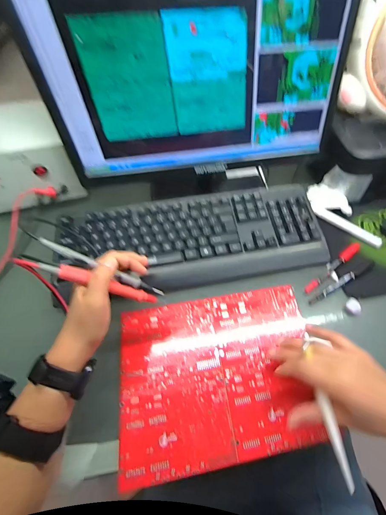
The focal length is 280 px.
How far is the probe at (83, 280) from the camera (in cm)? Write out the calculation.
Edges: (13, 258), (156, 299)
Actual size ≈ 16.5 cm
Size in pixels = √((156 − 13)² + (299 − 258)²) = 149 px
Depth = focal length × actual size ÷ size in pixels = 280 × 16.5 ÷ 149 = 31.0 cm
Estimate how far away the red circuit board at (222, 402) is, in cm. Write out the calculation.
Edges: (118, 472), (326, 432)
Actual size ≈ 28.1 cm
Size in pixels = √((326 − 118)² + (472 − 432)²) = 212 px
Depth = focal length × actual size ÷ size in pixels = 280 × 28.1 ÷ 212 = 37.1 cm
